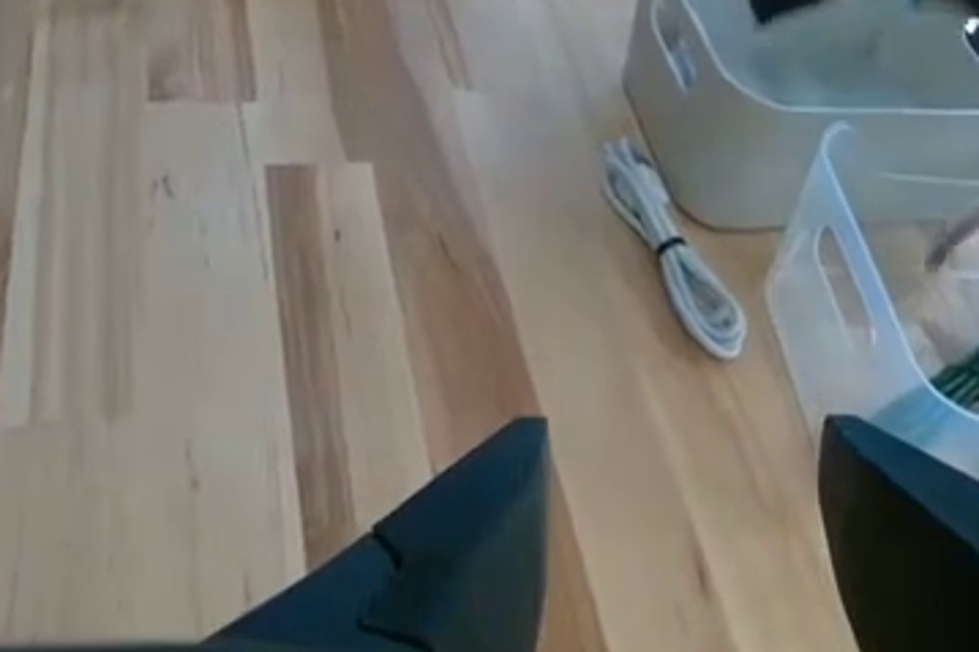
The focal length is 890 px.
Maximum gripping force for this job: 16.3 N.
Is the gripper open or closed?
The gripper is open.

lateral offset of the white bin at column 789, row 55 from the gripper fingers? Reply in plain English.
88mm to the right, roughly.

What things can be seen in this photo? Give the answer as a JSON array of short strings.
["bundled white cable", "opaque pale bin", "translucent bin", "dark gripper jaws", "wooden surface"]

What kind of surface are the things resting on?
A light wooden surface with darker streaks

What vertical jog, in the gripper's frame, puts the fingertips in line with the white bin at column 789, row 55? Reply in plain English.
Jog 7mm up.

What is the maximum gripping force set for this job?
The maximum gripping force is 16.3 N.

